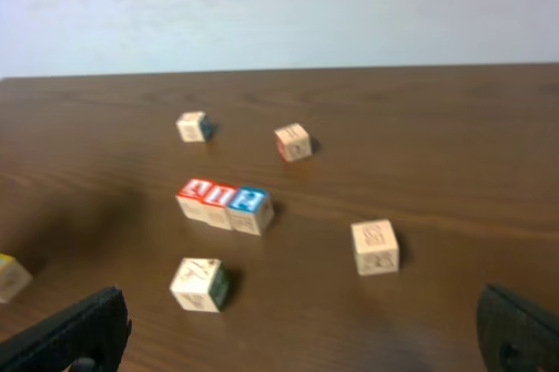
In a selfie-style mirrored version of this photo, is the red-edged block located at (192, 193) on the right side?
yes
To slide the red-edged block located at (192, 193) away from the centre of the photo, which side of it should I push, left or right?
right
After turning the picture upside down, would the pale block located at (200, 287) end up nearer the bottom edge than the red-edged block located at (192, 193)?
no
